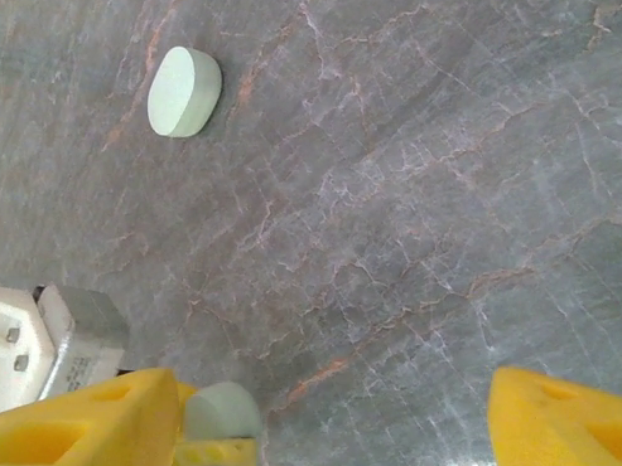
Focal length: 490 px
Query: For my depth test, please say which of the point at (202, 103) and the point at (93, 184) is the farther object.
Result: the point at (93, 184)
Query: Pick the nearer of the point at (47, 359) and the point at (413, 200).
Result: the point at (47, 359)
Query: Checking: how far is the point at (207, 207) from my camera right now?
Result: 329 millimeters
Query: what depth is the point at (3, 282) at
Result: 614 millimeters
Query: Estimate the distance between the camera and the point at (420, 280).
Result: 226 millimeters
